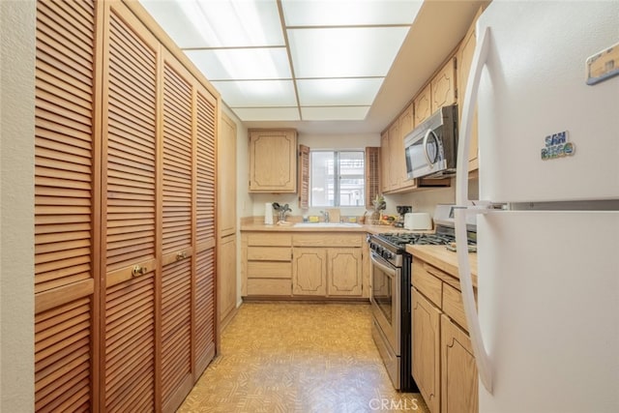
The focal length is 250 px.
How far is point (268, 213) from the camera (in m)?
3.414
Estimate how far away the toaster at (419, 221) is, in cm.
258.8
